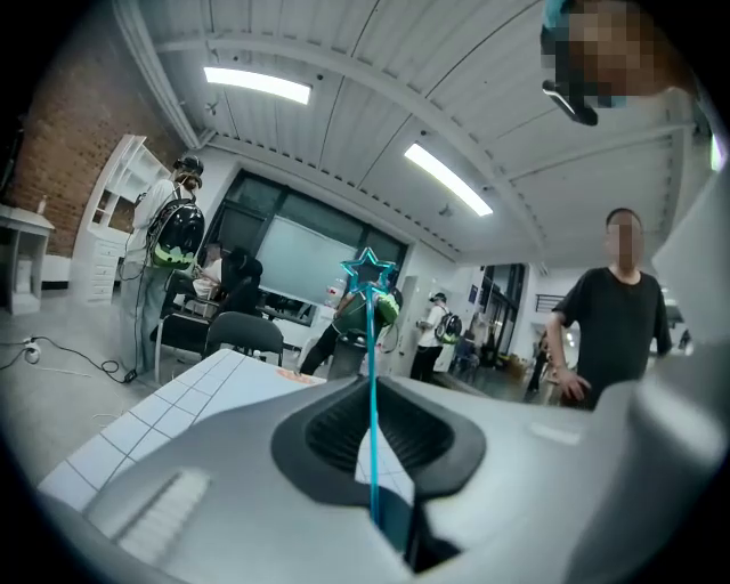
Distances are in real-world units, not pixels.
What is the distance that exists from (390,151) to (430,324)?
2.447 meters

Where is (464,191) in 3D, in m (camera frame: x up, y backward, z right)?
(1.080, -1.566, 1.026)

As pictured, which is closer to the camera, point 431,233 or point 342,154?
point 342,154

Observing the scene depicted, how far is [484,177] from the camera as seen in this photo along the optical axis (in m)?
1.618

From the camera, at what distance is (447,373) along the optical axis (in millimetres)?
3192

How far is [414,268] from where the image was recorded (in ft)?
11.063

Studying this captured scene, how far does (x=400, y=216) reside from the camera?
316.1cm

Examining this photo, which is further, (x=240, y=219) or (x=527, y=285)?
(x=527, y=285)

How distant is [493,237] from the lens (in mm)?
2690

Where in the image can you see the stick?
(372,375)

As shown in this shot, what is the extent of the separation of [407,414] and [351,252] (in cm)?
332.7

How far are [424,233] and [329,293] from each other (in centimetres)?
232.2

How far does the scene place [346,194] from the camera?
2744mm

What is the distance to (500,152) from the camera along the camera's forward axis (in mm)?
1214

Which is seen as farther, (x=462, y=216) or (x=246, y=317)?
(x=462, y=216)

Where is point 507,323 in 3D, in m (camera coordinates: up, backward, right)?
(-1.212, -5.341, 5.097)

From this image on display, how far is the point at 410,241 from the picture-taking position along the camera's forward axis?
344.9cm

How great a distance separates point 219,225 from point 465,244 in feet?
15.738
